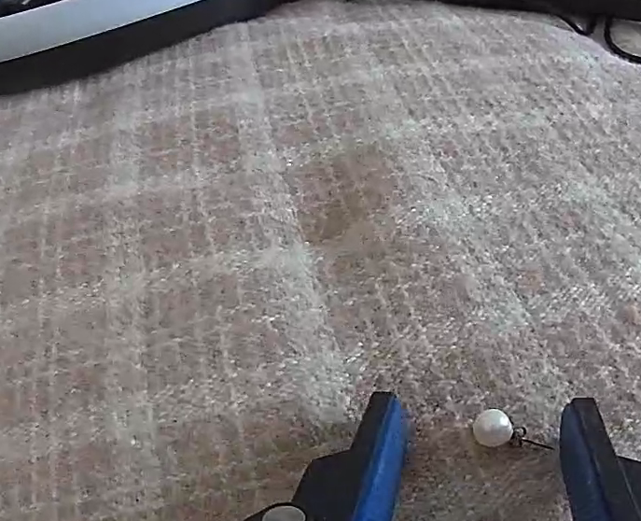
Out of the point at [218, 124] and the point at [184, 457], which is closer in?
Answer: point at [184, 457]
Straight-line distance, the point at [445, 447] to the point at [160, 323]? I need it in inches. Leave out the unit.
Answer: 3.1
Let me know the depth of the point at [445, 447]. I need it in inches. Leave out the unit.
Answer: 4.6
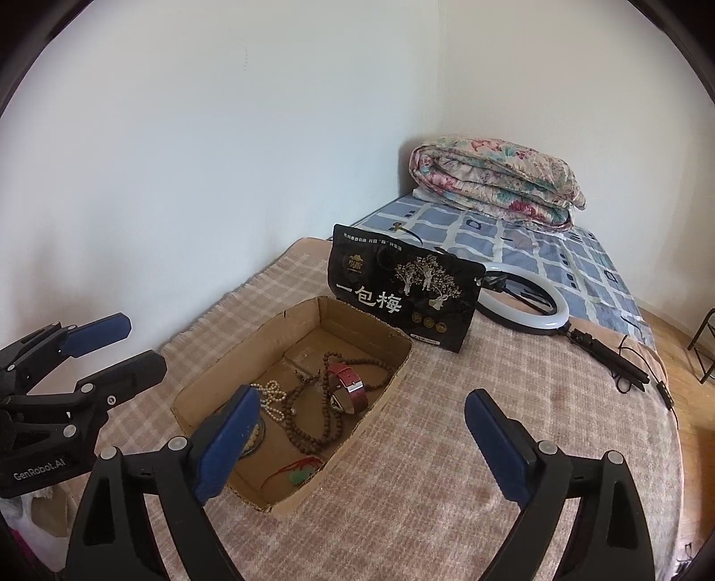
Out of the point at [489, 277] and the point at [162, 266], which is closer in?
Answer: point at [162, 266]
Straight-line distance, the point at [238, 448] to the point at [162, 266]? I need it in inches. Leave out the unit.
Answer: 15.9
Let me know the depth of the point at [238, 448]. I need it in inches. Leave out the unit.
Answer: 3.3
